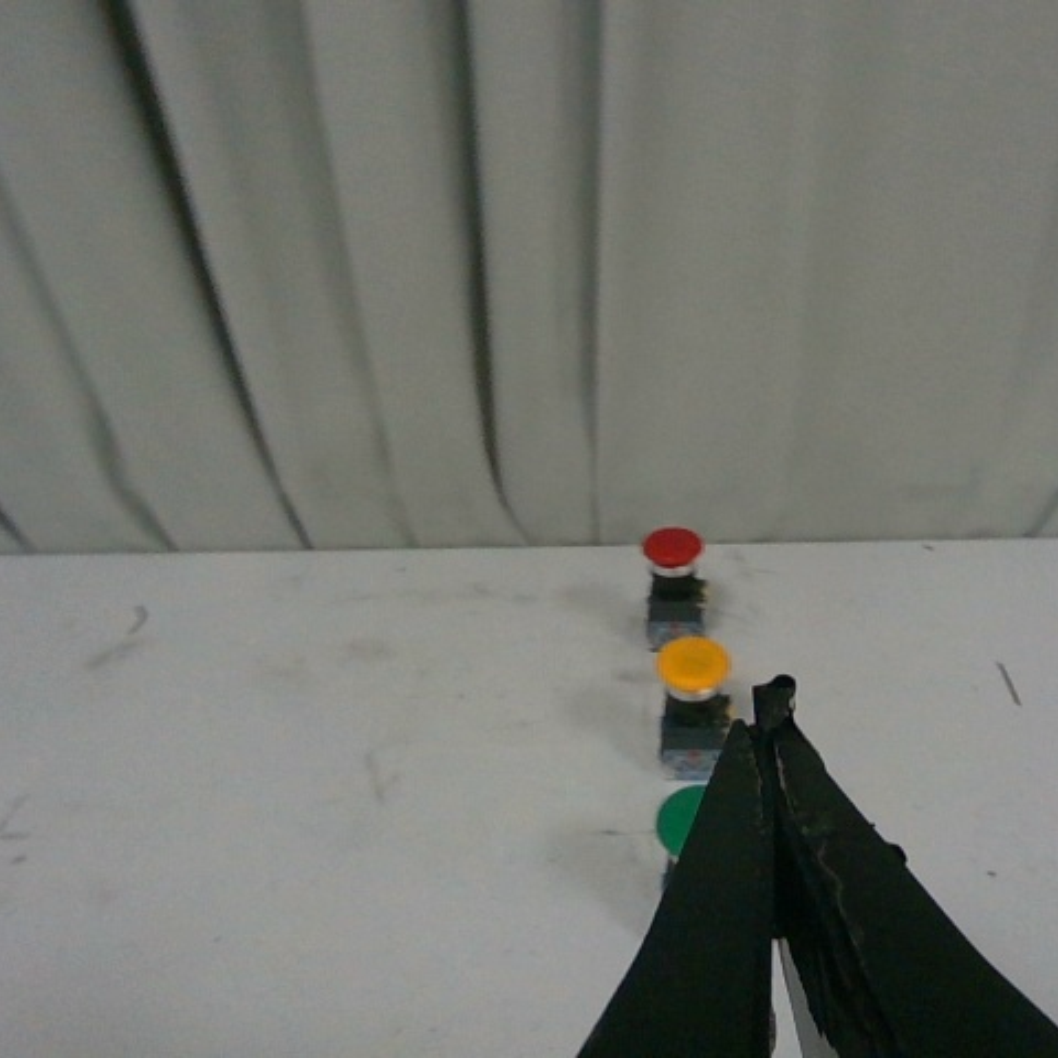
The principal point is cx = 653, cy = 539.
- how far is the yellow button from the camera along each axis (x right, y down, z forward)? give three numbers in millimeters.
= (20, 64, 445)
